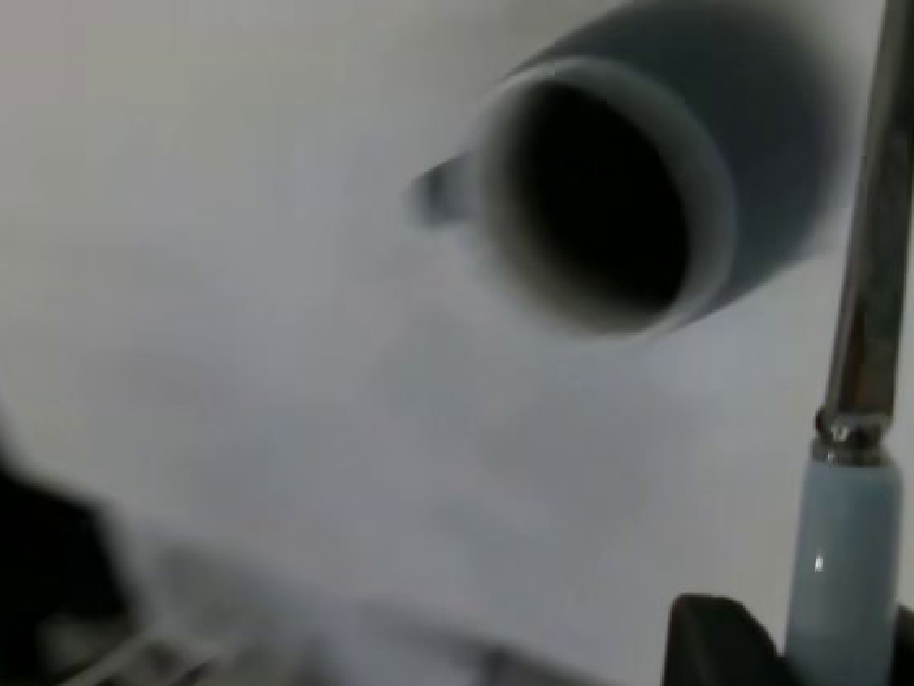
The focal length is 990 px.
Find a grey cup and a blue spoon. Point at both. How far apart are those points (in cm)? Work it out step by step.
Grey cup: pixel (774, 116), depth ~ 30.1 cm
Blue spoon: pixel (843, 571), depth ~ 10.5 cm
Difference in the image plane ~ 12.4 cm
Depth difference = 30.1 - 10.5 = 19.6 cm
Total distance = sqrt(difference in the image plane**2 + depth difference**2) = sqrt(12.4**2 + 19.6**2) = 23.2 cm
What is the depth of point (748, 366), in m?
0.361
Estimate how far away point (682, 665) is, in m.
0.115
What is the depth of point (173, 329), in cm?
57.7
